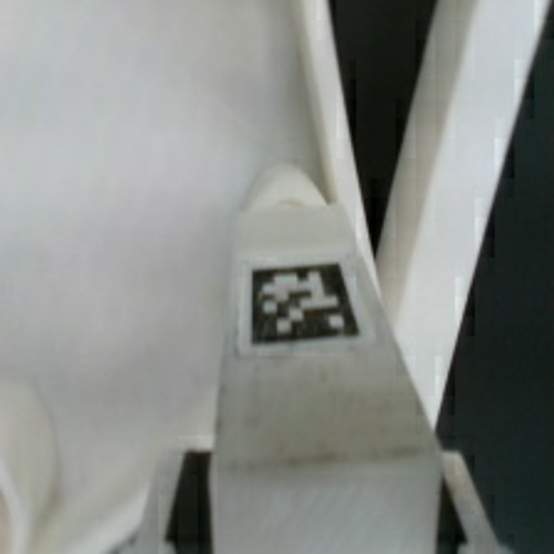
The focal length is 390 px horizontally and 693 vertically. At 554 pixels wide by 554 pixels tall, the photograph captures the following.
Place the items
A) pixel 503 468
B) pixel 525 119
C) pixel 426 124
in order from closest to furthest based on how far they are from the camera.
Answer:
1. pixel 426 124
2. pixel 525 119
3. pixel 503 468

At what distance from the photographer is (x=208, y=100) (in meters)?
0.139

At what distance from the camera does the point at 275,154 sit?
0.468 ft

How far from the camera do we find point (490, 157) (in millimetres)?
122

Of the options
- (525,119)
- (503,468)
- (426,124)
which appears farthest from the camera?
(503,468)

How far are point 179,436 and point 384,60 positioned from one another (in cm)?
10.6

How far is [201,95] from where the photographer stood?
0.139m

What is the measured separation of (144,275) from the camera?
133mm

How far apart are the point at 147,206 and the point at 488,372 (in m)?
0.143

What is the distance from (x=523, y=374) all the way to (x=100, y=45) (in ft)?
0.597

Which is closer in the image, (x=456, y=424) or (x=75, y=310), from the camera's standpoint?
(x=75, y=310)

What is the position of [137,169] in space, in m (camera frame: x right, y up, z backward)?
(-0.052, 0.021, -0.141)

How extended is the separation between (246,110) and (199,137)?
0.70 inches

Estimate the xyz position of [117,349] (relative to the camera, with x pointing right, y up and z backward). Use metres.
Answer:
(-0.057, -0.015, -0.136)

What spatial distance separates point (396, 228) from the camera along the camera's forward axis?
132 millimetres

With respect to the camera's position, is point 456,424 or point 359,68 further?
point 456,424

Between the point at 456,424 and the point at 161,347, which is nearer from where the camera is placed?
the point at 161,347

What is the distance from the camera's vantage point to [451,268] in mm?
127

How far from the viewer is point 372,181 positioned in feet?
0.487

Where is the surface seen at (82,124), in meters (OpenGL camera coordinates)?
(-0.070, 0.029, -0.138)

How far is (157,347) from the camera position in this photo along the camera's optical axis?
13.7 cm

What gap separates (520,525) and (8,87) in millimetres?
232

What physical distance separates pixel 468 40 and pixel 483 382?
0.287 feet
